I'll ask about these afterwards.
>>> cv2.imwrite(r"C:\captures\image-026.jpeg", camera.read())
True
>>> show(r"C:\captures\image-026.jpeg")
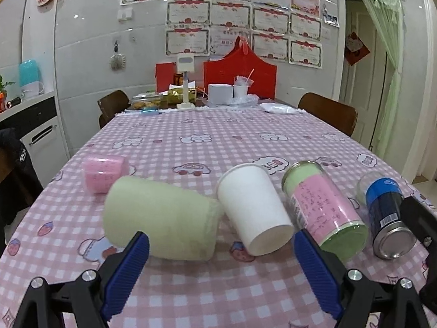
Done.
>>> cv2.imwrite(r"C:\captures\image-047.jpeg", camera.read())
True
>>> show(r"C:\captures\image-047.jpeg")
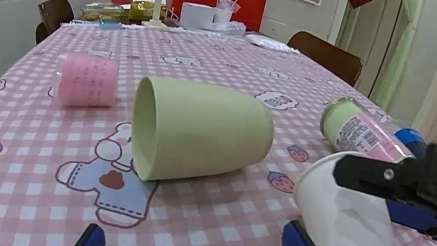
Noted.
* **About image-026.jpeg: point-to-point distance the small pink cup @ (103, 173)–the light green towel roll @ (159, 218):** 157 mm
